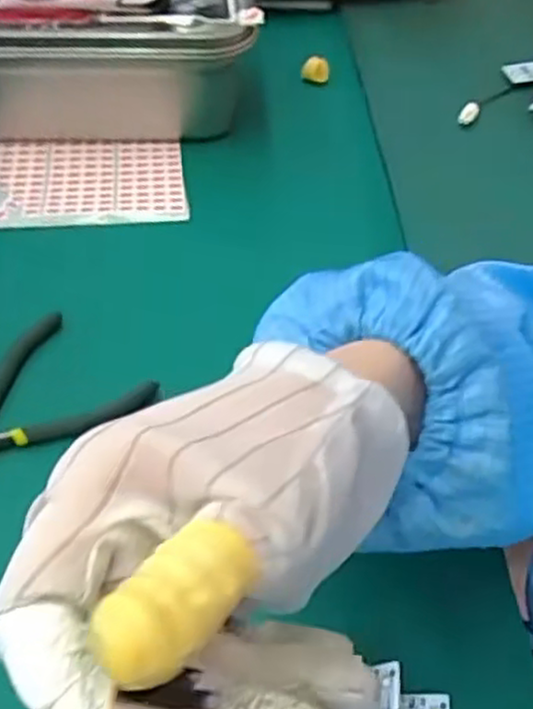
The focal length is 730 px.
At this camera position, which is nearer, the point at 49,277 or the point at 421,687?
the point at 421,687

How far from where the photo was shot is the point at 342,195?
24.09 inches

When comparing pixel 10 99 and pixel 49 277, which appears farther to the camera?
pixel 10 99

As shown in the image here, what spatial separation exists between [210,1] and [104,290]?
256mm

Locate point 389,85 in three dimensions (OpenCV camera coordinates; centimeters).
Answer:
(11.5, -25.0, 69.9)

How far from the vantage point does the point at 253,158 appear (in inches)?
23.96

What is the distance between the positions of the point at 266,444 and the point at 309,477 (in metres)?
0.013

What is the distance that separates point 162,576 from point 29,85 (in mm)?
541

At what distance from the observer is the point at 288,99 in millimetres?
664

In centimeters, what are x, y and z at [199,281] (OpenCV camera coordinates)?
(-4.7, -5.1, 52.5)

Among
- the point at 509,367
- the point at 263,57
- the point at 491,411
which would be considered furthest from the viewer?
the point at 263,57

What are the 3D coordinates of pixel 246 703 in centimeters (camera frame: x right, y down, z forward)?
(-0.4, 7.4, 14.9)

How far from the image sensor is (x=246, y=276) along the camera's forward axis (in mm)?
541

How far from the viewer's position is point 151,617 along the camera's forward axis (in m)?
0.128

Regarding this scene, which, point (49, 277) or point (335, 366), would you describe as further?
point (49, 277)

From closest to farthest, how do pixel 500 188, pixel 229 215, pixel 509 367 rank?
1. pixel 509 367
2. pixel 229 215
3. pixel 500 188

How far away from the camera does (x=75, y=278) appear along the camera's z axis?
19.29 inches

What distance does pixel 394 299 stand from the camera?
9.80 inches

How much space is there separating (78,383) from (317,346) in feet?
0.759

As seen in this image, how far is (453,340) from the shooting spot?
239 millimetres

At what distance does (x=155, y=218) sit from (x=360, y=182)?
18.5 cm

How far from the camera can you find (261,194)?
589 mm

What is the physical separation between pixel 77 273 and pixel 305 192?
0.208 meters
